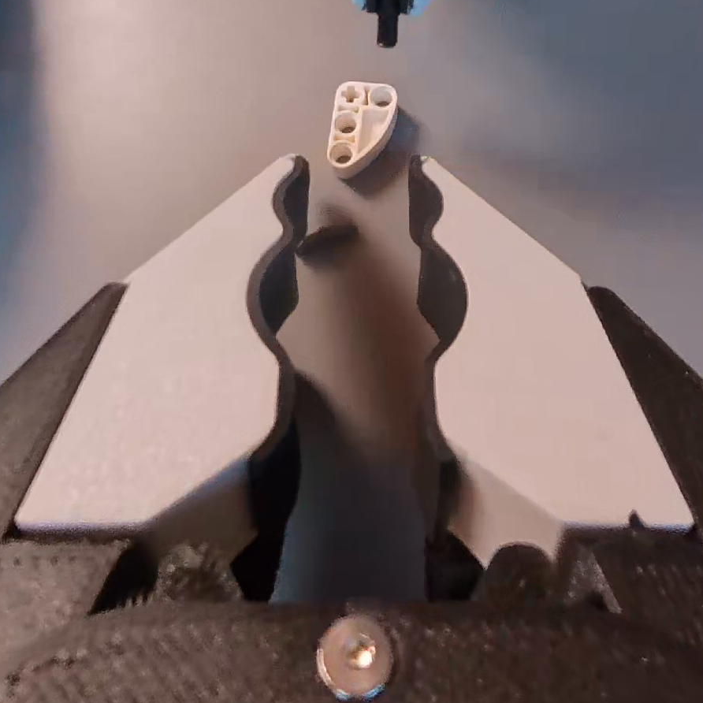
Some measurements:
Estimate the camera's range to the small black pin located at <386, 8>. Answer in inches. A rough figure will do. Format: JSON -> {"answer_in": 5}
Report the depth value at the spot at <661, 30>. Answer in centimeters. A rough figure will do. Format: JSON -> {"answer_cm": 15}
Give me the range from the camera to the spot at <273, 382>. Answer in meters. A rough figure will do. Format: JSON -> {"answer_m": 0.08}
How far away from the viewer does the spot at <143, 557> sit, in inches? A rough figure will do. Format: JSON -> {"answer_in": 3}
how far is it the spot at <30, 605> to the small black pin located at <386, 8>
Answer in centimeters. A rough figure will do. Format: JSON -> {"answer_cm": 12}
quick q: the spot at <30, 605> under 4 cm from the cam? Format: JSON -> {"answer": false}
